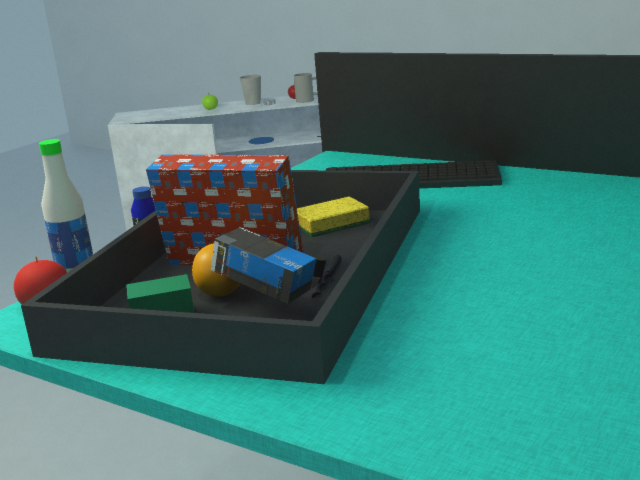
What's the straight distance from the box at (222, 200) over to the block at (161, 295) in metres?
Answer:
0.2
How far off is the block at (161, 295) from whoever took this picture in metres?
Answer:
1.1
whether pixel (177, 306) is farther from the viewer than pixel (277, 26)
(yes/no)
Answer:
no
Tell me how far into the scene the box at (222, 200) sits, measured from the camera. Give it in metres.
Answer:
1.2
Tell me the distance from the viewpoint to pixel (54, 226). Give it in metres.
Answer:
1.2
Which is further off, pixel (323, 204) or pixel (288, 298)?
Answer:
pixel (323, 204)
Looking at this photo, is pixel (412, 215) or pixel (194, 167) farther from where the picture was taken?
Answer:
pixel (412, 215)
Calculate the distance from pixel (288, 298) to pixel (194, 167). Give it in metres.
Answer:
0.3
